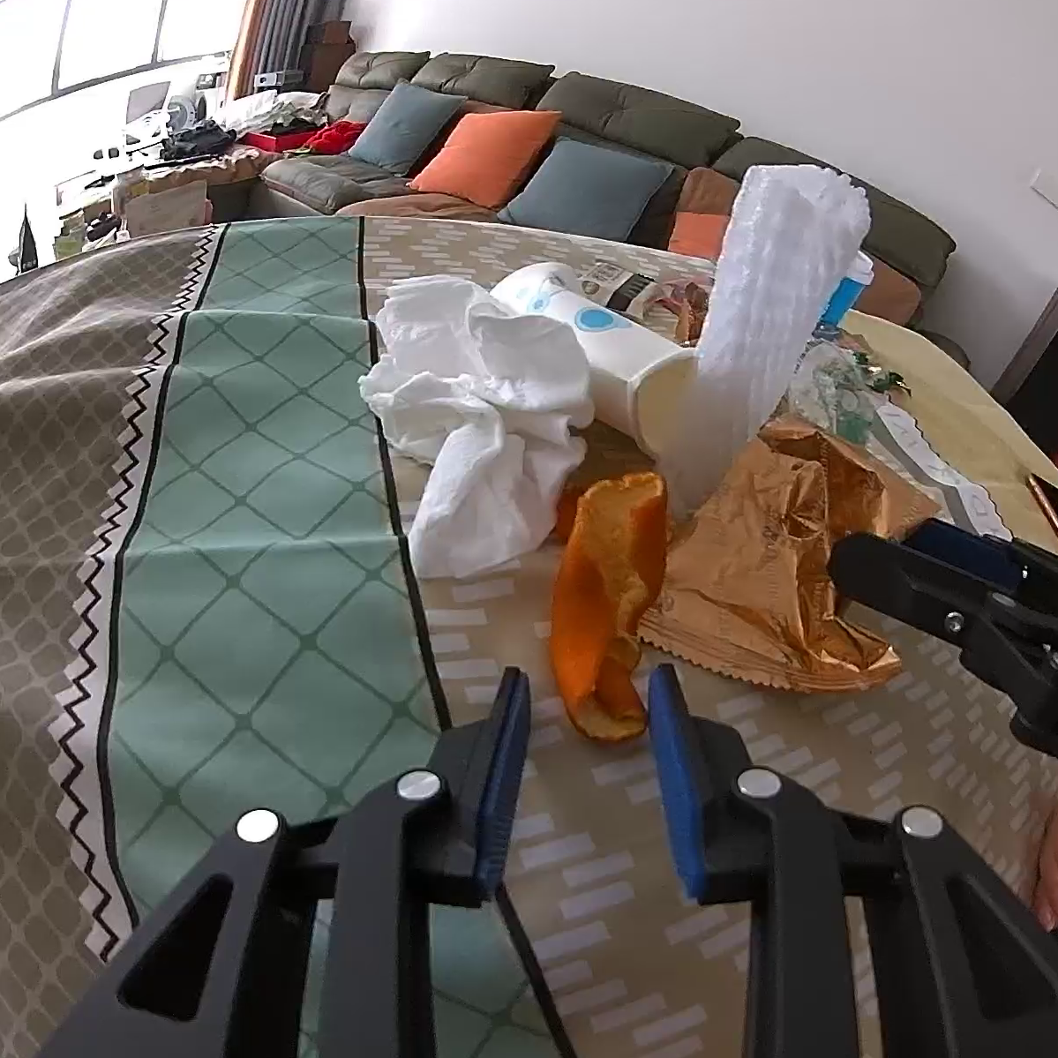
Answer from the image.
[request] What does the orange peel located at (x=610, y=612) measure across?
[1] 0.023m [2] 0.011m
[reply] 1
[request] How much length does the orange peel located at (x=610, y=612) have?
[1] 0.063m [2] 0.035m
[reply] 1
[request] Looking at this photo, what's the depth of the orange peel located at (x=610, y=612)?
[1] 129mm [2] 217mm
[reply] 1
